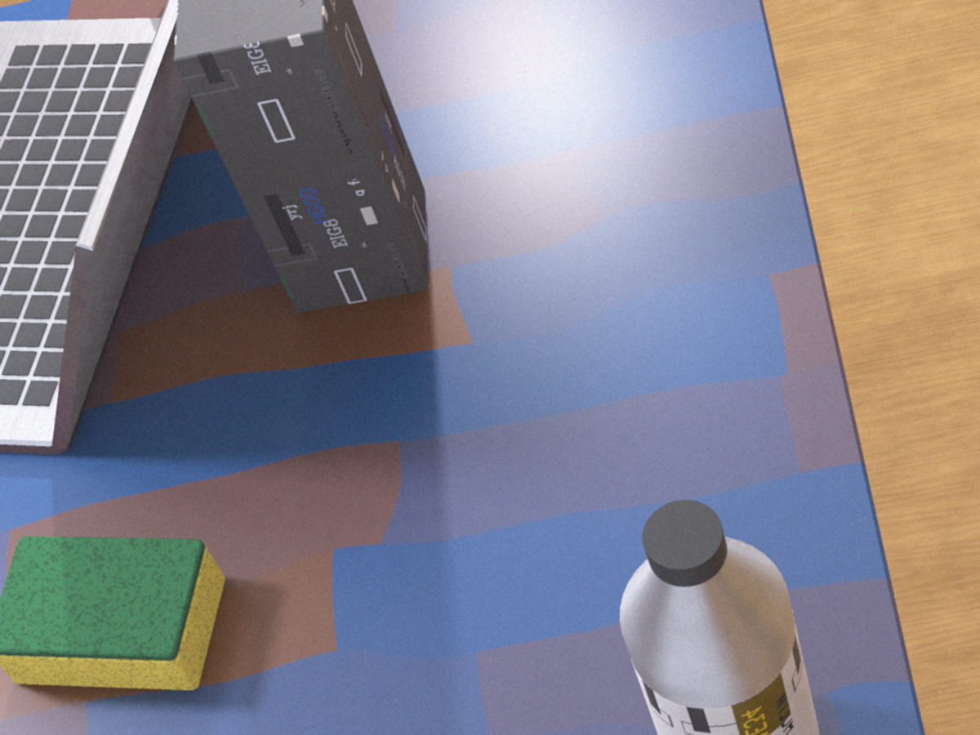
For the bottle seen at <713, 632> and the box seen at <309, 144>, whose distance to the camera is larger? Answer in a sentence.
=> Comparing how far the bottle seen at <713, 632> and the box seen at <309, 144> are from the camera, the farther is the box.
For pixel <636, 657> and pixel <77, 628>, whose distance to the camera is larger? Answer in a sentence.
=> Comparing how far pixel <636, 657> and pixel <77, 628> are from the camera, the farther is pixel <77, 628>.
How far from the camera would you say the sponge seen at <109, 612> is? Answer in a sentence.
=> The z-distance from the camera to the sponge seen at <109, 612> is 1006 mm.
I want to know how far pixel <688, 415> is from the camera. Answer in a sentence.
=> Pixel <688, 415> has a depth from the camera of 1043 mm.
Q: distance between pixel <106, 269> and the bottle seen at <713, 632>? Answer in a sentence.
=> The real-world distance between pixel <106, 269> and the bottle seen at <713, 632> is approximately 392 mm.
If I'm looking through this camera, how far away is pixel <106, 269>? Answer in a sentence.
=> The distance between the lens and pixel <106, 269> is 1037 mm.
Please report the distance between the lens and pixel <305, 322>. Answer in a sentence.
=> Pixel <305, 322> sits 1133 mm from the camera.
